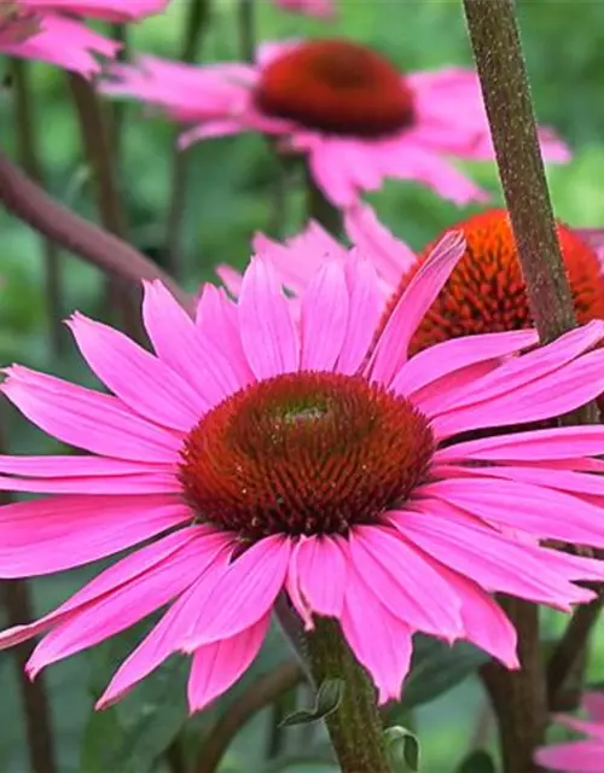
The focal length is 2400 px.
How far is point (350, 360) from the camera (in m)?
0.359
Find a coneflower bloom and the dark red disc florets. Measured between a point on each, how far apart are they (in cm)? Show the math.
Coneflower bloom: pixel (331, 115), depth ≈ 55.3 cm
Dark red disc florets: pixel (303, 457), depth ≈ 33.3 cm
Offset in the image plane ≈ 7.3 cm
Depth offset = 55.3 - 33.3 = 22.0 cm
Straight-line distance = sqrt(offset in the image plane^2 + depth offset^2) = sqrt(7.3^2 + 22.0^2) = 23.2 cm
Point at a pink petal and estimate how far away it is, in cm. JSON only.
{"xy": [128, 602], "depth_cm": 31.6}
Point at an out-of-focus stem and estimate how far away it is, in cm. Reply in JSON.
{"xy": [36, 173], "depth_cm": 55.3}
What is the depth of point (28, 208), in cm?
39.7
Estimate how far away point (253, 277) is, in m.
0.365
